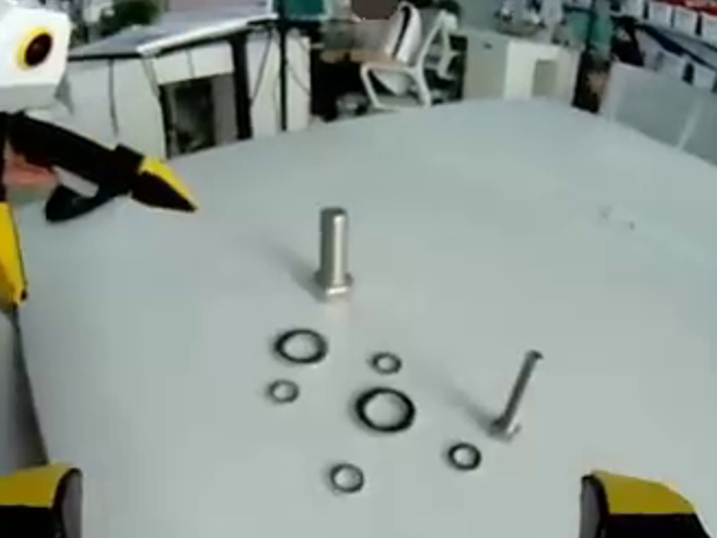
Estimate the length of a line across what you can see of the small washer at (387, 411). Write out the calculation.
True size ≈ 3.5 cm
Endpoints: (355, 411), (416, 411)
Size in pixels = 416 - 355 = 61 px
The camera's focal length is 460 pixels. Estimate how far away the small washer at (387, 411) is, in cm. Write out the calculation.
Depth = focal length * true size / size in pixels = 460 * 3.5 / 61 = 26.4 cm
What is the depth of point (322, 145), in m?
0.632
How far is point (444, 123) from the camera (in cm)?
74.7
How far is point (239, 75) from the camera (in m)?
0.938
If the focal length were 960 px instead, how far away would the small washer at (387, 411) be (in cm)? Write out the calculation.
Depth = focal length * true size / size in pixels = 960 * 3.5 / 61 = 55.1 cm
